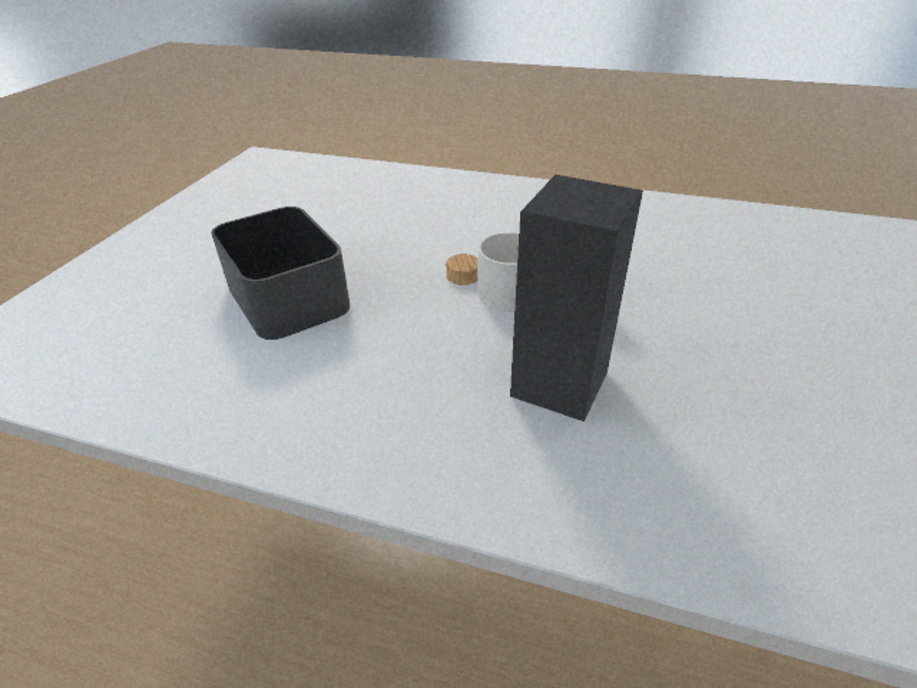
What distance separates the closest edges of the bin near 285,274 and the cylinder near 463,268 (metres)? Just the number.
0.154
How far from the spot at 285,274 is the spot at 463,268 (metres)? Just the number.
0.263
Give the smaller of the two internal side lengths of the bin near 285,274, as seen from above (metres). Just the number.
0.129
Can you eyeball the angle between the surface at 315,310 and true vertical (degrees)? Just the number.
0
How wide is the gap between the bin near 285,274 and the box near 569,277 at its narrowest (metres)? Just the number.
0.276
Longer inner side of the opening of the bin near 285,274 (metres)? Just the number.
0.177
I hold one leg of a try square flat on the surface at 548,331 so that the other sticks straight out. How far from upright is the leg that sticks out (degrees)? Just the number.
90
